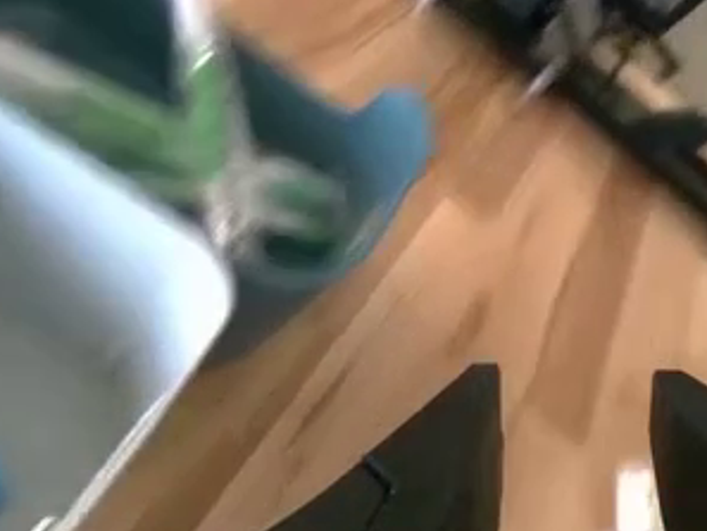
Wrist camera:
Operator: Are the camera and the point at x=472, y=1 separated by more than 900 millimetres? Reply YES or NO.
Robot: NO
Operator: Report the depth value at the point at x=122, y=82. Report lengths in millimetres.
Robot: Estimated at 370 millimetres.
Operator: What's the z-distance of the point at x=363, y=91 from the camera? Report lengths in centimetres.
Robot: Looks like 47.4 centimetres.
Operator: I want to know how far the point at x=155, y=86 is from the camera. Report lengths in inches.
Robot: Somewhere near 14.3 inches.
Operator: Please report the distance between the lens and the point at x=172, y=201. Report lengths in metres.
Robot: Close to 0.332 metres.
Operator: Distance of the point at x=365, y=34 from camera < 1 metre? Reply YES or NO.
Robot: YES
